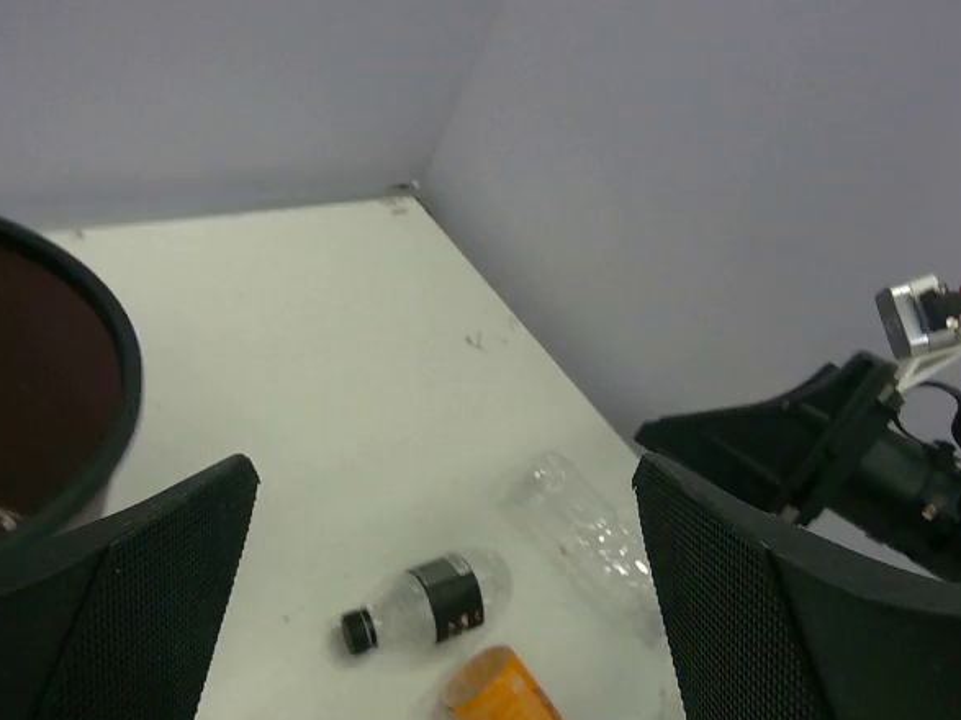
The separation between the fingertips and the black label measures 13.8 inches.
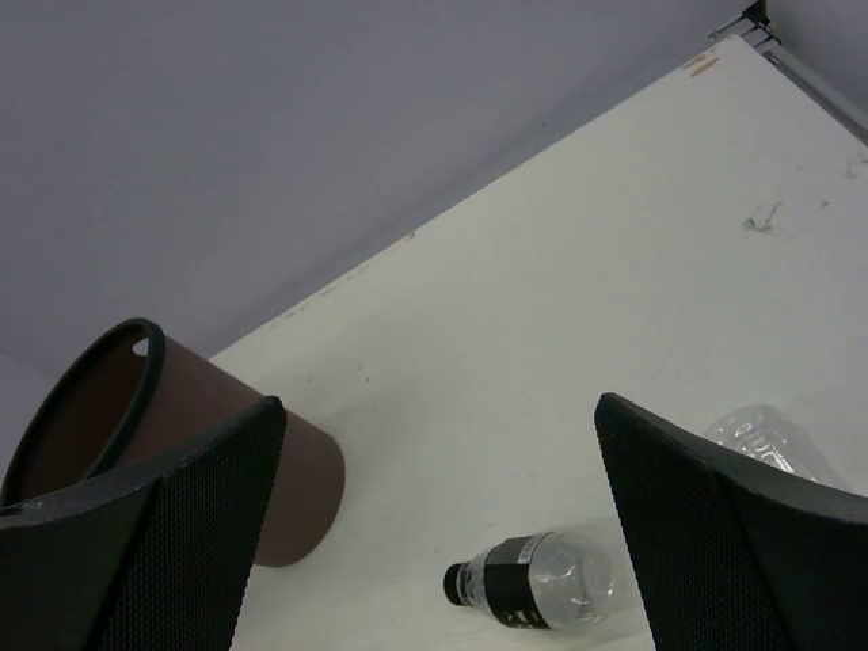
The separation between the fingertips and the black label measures 10.4 inches.
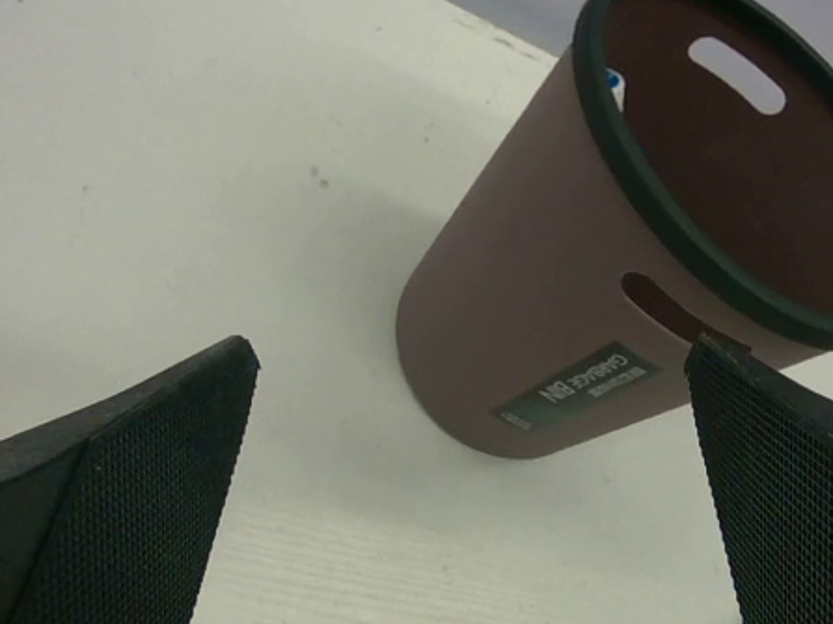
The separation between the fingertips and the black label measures 7.3 inches.
